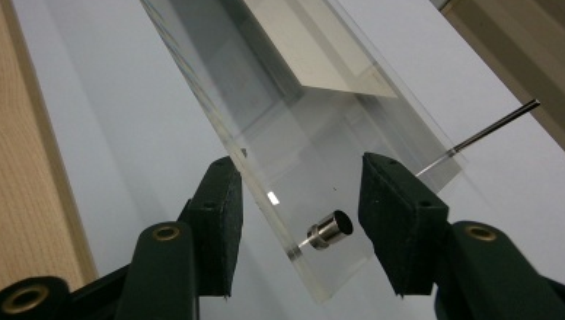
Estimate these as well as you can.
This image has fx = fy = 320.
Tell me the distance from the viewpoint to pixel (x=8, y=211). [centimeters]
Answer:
The depth is 13.2 centimeters.
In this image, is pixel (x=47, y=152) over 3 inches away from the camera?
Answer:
yes
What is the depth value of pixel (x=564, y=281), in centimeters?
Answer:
Looks like 24.6 centimeters.
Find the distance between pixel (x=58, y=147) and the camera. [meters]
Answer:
0.145 meters or so.
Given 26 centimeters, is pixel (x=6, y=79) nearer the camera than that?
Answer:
yes
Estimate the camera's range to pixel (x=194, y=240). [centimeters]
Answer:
Around 7.3 centimeters.
